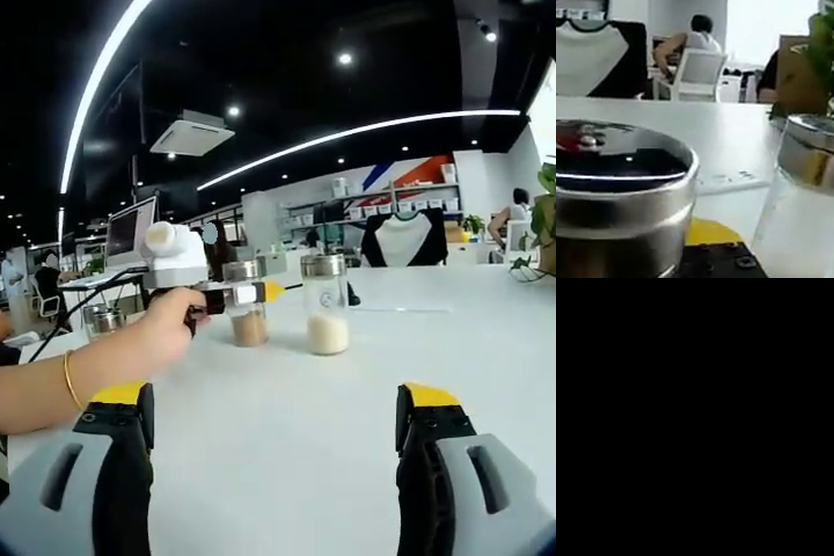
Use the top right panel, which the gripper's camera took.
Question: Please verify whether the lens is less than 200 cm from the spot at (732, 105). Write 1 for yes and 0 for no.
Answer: 1

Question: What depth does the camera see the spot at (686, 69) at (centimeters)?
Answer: 235.7 cm

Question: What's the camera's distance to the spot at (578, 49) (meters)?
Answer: 0.912 m

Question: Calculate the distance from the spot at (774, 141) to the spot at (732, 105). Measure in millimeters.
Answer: 439 mm

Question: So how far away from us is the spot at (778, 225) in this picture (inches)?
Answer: 5.5 in

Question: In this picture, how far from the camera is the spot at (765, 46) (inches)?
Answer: 133.7 in

